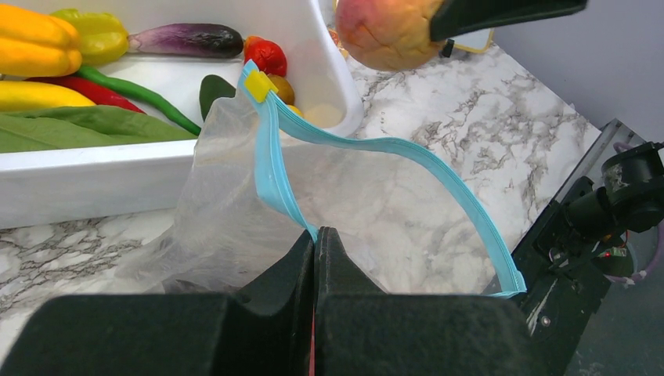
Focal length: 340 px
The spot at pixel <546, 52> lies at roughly twenty-seven inches from the camera.
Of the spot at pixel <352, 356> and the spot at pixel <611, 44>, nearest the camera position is the spot at pixel <352, 356>.
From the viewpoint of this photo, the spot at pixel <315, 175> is seventeen inches away.
